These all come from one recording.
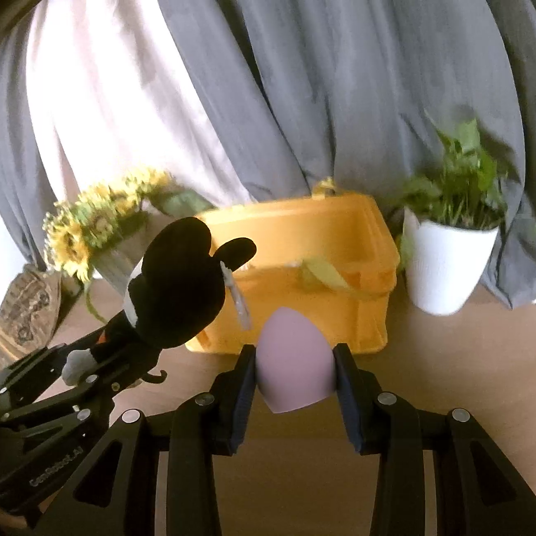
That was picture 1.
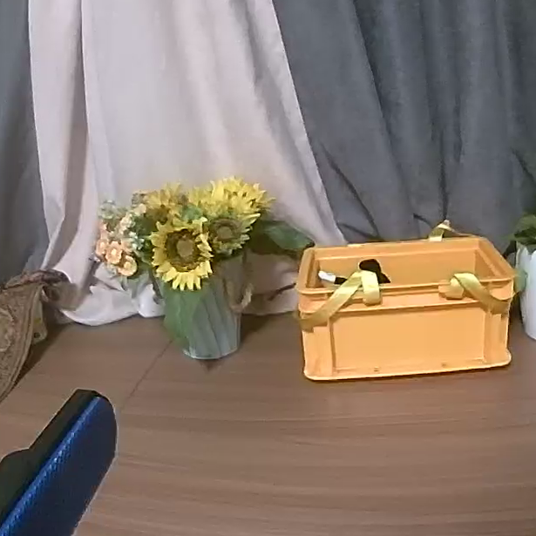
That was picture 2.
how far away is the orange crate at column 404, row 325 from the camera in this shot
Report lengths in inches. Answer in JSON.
{"value_in": 27.8}
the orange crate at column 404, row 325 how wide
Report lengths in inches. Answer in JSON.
{"value_in": 11.5}
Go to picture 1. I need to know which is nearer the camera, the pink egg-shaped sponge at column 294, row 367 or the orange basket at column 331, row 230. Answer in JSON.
{"value": "pink egg-shaped sponge"}
